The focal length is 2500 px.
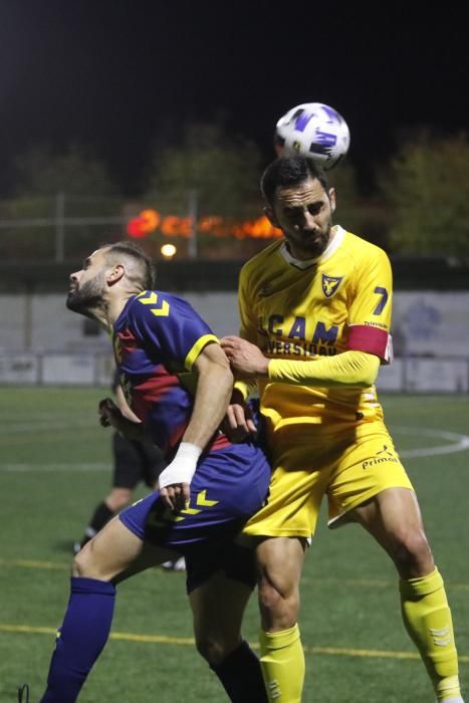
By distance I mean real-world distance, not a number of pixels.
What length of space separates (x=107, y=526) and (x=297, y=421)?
1.40 m

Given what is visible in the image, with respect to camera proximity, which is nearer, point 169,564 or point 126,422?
point 126,422

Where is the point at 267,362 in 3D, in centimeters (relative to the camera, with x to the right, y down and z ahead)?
(14, 4, 1036)

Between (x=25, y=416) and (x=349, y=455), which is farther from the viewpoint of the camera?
(x=25, y=416)

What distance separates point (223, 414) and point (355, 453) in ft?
4.47

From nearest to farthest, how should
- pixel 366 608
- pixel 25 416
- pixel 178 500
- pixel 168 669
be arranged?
1. pixel 178 500
2. pixel 168 669
3. pixel 366 608
4. pixel 25 416

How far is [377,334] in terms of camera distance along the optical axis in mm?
10532

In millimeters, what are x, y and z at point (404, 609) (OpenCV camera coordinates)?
(735, 1116, 10843)

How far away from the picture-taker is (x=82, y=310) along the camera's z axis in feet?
34.0

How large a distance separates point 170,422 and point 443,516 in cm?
1709

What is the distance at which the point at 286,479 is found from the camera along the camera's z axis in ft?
34.9

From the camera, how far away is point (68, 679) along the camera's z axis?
943 centimetres

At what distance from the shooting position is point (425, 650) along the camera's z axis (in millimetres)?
10790

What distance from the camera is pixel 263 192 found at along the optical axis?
10745 millimetres

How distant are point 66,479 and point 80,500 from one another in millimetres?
4559

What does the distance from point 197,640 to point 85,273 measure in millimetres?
1629

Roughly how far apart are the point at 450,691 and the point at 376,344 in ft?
5.00

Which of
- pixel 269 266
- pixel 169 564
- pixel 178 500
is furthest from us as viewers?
pixel 169 564

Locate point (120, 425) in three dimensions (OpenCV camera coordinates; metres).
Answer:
(-0.50, 0.32, 10.90)

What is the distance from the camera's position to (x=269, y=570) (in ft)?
33.4

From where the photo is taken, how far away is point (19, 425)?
53079 millimetres

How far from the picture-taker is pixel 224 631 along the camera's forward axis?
10.4m
